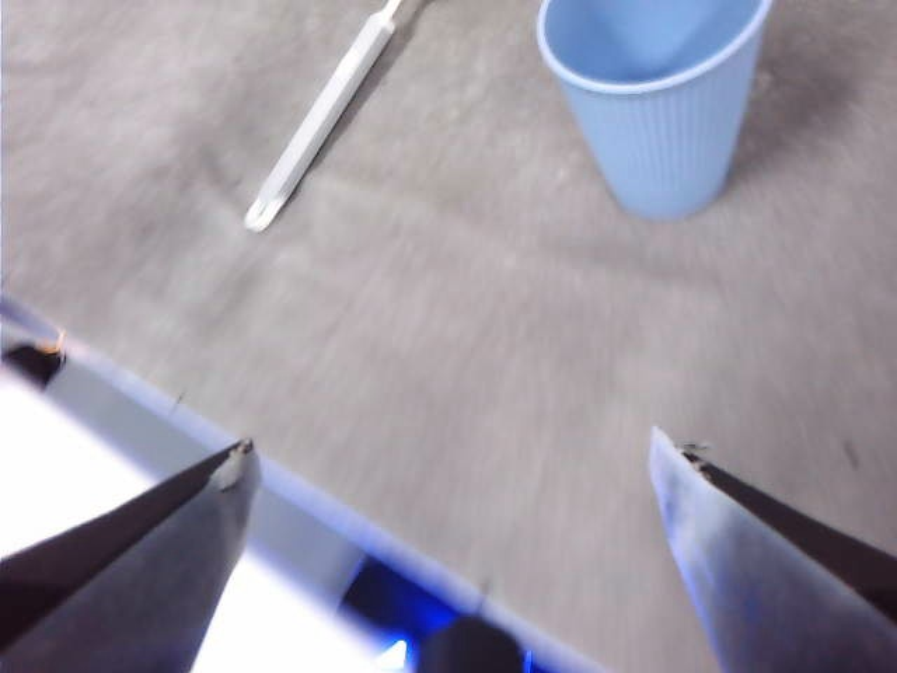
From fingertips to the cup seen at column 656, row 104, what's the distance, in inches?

6

